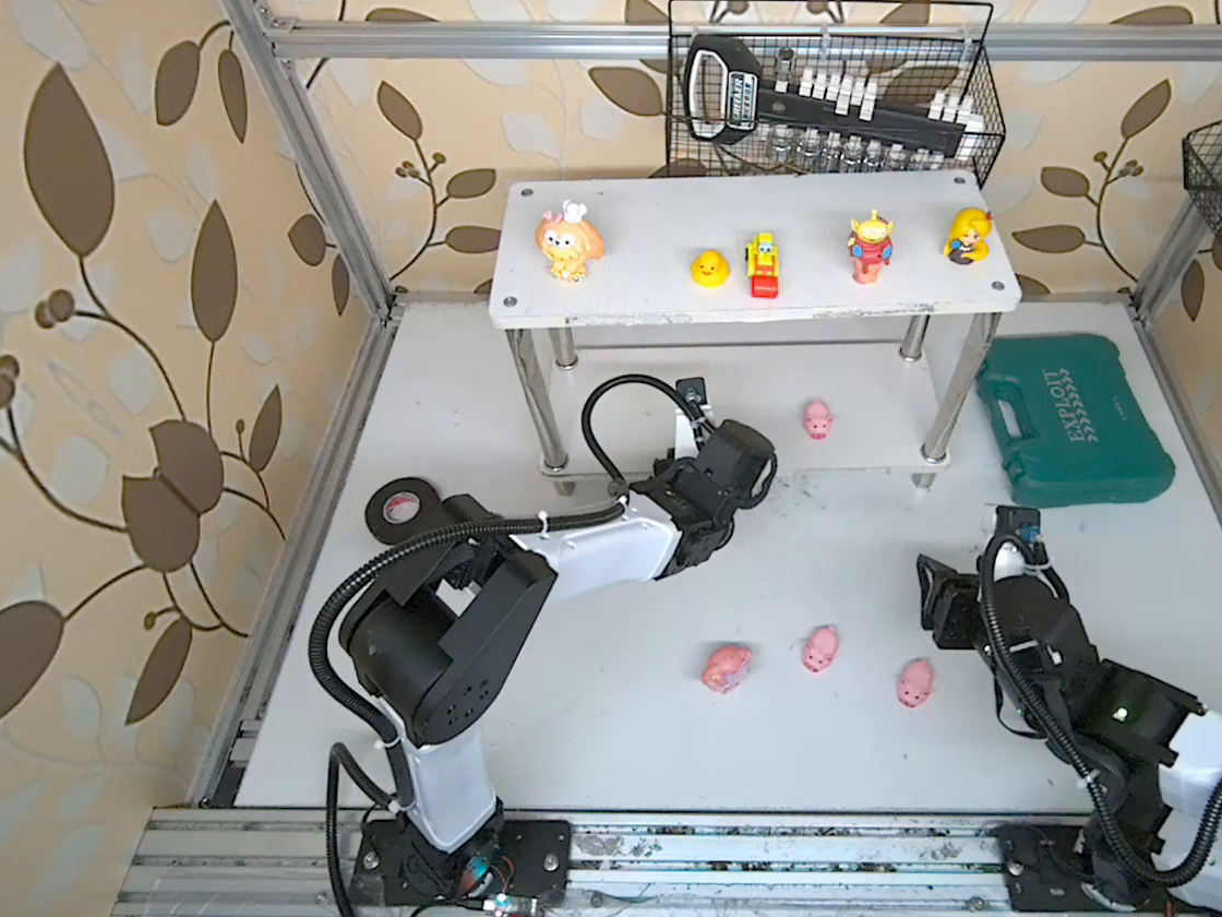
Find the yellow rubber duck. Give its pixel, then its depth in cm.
(710, 268), 73.9 cm
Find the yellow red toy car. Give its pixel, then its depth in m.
(763, 252), 0.750 m
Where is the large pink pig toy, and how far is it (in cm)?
(729, 665), 82.8 cm
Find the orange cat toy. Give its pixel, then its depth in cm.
(567, 243), 72.5 cm
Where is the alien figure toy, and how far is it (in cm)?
(871, 245), 71.9 cm
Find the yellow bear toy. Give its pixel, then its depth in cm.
(968, 241), 76.0 cm
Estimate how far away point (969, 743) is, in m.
0.82
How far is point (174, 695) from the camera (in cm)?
81.2
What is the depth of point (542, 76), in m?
0.98
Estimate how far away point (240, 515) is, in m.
0.93
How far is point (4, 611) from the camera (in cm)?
61.9
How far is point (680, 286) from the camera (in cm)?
76.1
